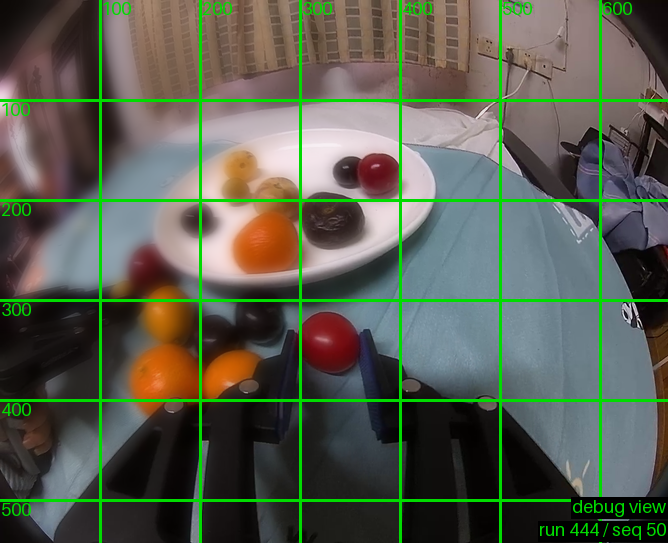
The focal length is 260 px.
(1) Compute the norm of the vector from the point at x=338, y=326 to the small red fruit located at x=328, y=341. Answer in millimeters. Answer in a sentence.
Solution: Taking depth into account, the point at x=338, y=326 and the small red fruit located at x=328, y=341 are 9 mm apart.
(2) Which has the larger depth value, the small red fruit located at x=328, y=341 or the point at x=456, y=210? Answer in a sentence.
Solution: Of the two, the small red fruit located at x=328, y=341 and the point at x=456, y=210, the farther is the point at x=456, y=210.
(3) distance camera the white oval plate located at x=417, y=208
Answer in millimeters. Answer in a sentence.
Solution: The white oval plate located at x=417, y=208 is at a depth of 175 mm.
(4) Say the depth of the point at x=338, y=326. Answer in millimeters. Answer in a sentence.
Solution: The range from the camera to the point at x=338, y=326 is 117 mm.
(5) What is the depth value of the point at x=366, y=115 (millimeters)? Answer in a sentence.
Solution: The point at x=366, y=115 appears at a camera distance of 419 mm.
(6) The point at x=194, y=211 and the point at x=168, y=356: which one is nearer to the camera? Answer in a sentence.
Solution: Between the point at x=194, y=211 and the point at x=168, y=356, the one more in the foreground is the point at x=168, y=356.
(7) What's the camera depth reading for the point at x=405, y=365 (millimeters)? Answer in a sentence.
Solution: From where the picture was taken, the point at x=405, y=365 is about 121 mm away.
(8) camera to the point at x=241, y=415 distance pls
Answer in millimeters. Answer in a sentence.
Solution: Relative to the camera, the point at x=241, y=415 sits at a depth of 62 mm.
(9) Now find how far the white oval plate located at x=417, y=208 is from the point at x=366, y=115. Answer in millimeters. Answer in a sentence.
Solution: The segment joining the point at x=366, y=115 and the white oval plate located at x=417, y=208 has a length of 352 mm.
